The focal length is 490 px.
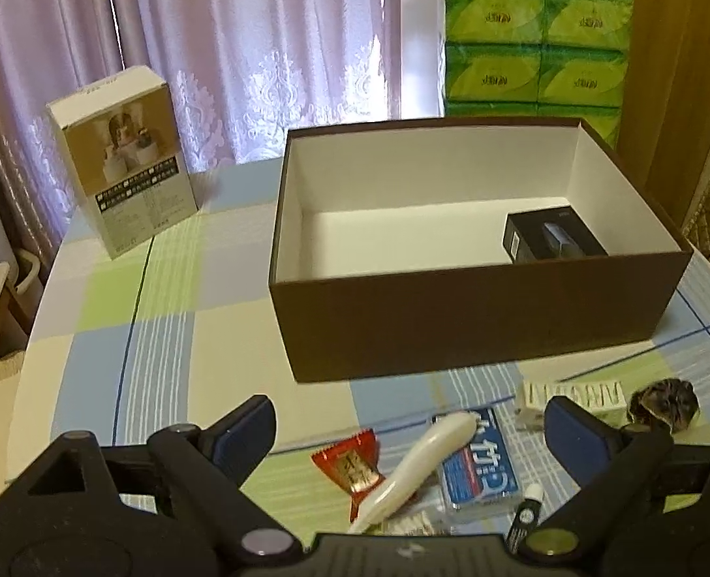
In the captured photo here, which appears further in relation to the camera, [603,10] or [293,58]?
[293,58]

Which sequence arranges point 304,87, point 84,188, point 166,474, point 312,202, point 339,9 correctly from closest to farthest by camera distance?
1. point 166,474
2. point 84,188
3. point 312,202
4. point 339,9
5. point 304,87

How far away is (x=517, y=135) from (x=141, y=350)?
0.47m

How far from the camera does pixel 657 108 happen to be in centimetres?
76.2

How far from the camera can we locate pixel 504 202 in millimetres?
580

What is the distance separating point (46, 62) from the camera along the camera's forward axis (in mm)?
1132

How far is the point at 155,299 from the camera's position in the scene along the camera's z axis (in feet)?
1.65

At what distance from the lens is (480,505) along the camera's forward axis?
0.999 feet

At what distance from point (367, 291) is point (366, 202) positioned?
25.7 centimetres

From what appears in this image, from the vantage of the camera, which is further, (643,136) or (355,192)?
(643,136)

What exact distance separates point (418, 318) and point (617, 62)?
49.3cm

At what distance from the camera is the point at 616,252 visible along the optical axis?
1.524 ft

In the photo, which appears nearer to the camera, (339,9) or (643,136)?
(643,136)

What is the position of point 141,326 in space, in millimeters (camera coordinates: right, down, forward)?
(-225, 39, 476)

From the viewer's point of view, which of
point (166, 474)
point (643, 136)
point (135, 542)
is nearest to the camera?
point (135, 542)

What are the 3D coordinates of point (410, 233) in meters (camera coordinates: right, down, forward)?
(0.063, -0.063, 0.550)

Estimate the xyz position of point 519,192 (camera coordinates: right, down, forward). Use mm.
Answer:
(203, -121, 575)

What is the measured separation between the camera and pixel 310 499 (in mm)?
342

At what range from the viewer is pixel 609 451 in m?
0.09

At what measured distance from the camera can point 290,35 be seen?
4.288ft

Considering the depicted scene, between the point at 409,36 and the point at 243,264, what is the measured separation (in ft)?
3.63

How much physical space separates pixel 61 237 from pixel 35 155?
1.038 feet

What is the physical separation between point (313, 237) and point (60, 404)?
1.095ft
